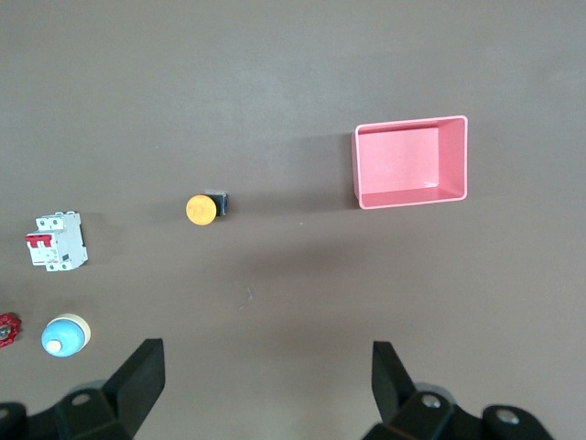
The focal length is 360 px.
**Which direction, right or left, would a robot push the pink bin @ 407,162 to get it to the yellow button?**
Left.

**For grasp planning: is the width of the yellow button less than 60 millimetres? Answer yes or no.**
Yes.

